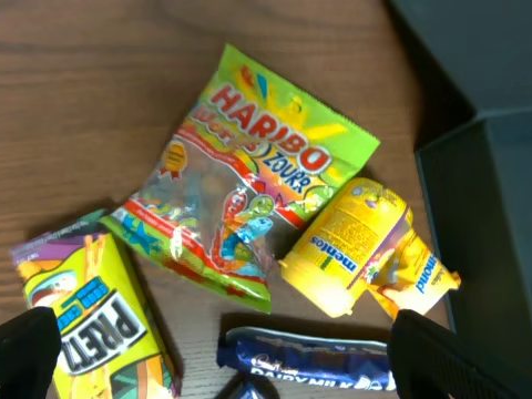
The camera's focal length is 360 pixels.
Query: Would tapping the yellow packet at x=413, y=280 from the right move it closer to the middle of the image?
Result: Yes
Query: Suppose the picture is rotated 270 degrees counterclockwise. Is the yellow packet at x=413, y=280 then in the top or bottom half?
Result: Bottom
